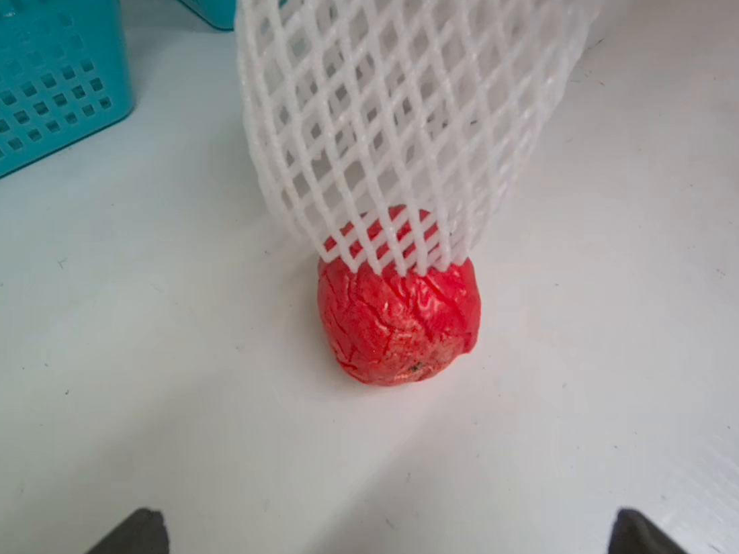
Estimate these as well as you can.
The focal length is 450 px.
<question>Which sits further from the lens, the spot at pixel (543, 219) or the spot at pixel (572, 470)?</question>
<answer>The spot at pixel (543, 219)</answer>
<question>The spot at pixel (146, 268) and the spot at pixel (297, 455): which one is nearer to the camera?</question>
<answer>The spot at pixel (297, 455)</answer>
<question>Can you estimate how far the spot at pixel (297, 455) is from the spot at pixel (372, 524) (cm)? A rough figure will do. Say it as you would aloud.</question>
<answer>Four centimetres</answer>
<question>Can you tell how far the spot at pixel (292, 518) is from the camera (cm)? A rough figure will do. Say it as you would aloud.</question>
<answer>Eighteen centimetres</answer>
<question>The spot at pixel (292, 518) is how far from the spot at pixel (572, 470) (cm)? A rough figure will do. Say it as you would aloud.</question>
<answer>Twelve centimetres</answer>
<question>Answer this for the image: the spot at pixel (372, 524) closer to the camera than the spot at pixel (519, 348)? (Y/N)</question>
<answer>Y</answer>
